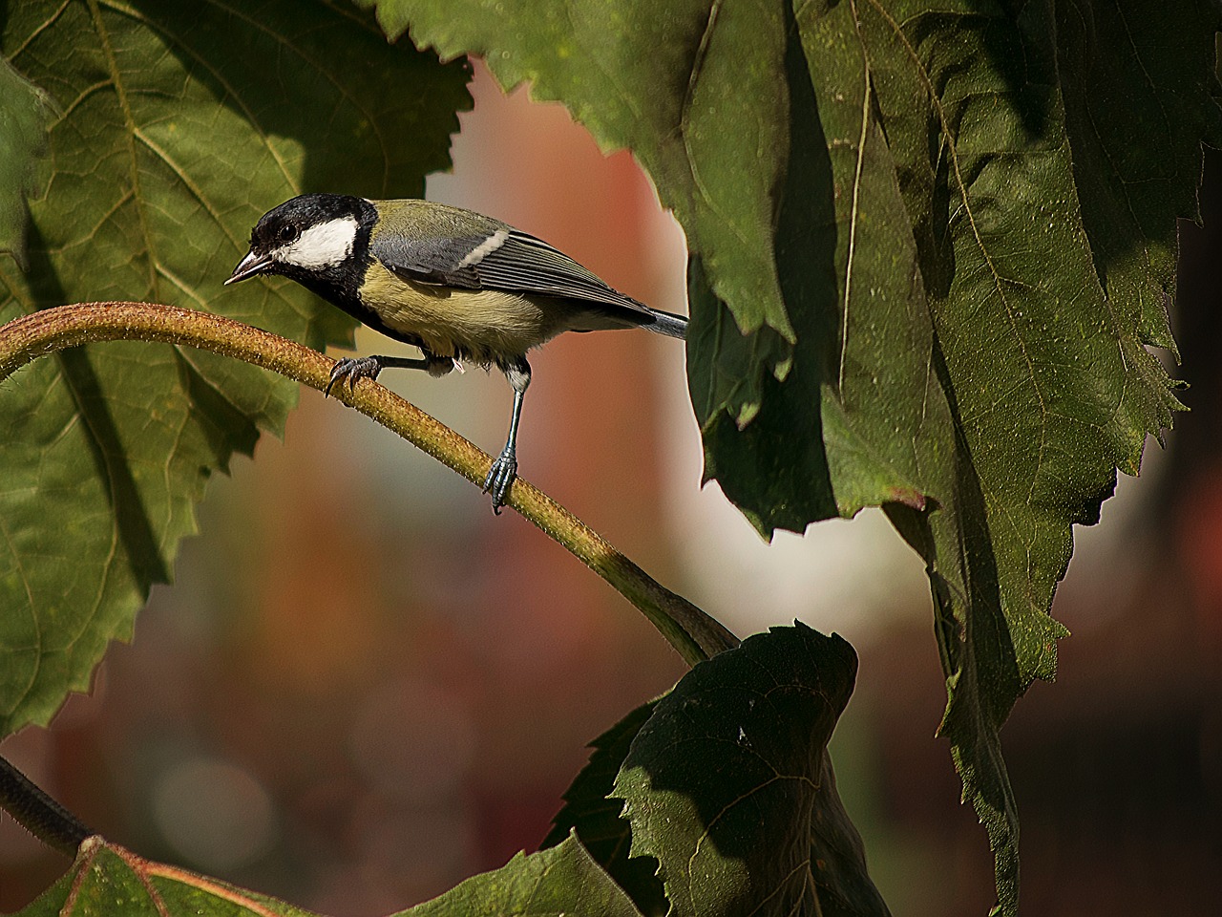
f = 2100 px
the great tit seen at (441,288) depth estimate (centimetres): 52.6
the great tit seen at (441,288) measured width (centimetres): 4.0
